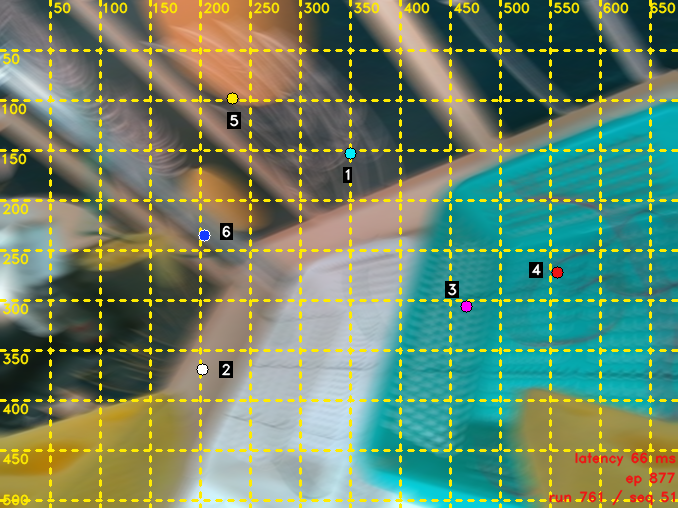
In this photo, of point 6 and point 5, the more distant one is point 6.
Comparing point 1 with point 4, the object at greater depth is point 1.
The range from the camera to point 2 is 85.2 cm.
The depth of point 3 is 46.8 cm.
